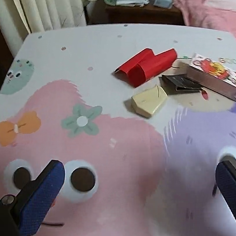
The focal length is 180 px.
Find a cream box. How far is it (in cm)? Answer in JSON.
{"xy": [149, 101], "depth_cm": 31.0}
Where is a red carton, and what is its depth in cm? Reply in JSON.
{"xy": [148, 66], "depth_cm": 32.1}
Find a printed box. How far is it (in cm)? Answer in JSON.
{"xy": [219, 73], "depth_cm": 33.6}
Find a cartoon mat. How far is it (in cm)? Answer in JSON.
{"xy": [86, 205], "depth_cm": 23.4}
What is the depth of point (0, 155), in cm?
25.8
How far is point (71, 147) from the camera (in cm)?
28.2
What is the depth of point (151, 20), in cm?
96.4
